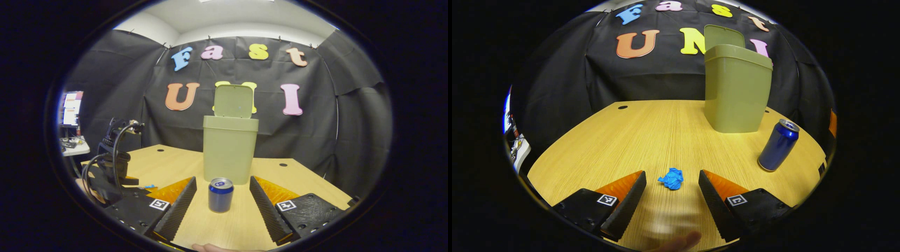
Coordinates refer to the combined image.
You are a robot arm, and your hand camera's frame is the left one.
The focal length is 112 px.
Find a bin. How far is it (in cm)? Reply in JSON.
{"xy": [229, 154], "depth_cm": 38.3}
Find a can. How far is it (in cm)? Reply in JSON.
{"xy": [220, 194], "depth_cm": 21.2}
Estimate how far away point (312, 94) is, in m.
0.670
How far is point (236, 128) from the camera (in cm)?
36.9
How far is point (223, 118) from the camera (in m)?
0.368
